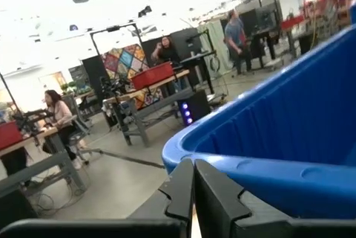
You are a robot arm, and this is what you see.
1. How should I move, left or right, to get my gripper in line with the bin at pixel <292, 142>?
right
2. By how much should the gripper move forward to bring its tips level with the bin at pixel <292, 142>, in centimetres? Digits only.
18.9
